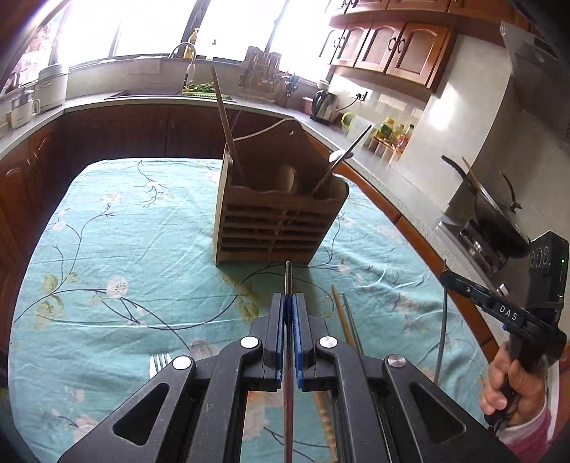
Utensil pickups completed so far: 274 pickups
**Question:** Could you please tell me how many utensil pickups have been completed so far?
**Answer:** 274 pickups

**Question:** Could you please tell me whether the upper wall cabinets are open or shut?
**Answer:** The upper wall cabinets are shut.

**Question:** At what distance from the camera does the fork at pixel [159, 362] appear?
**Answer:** ~7.7 inches

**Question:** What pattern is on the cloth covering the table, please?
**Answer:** Flowers and branching vines

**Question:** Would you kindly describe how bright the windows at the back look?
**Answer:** The windows are very bright and look overexposed.

